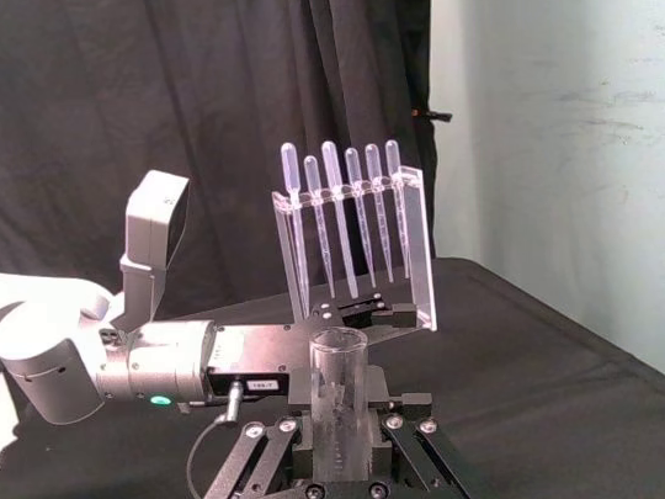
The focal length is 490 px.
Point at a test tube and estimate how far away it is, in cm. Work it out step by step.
Position in the image: (341, 383)
Opposite edges: (310, 405), (367, 403)
Span in the image = √((367 - 310)² + (405 - 403)²) = 57 px
Real span ≈ 1.7 cm
Distance from the camera = focal length × real span / span in the image = 490 × 1.7 / 57 = 14.6 cm
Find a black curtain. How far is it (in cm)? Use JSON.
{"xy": [95, 95], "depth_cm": 113.3}
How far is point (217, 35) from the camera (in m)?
1.101
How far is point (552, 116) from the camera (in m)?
0.905
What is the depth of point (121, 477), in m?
0.418
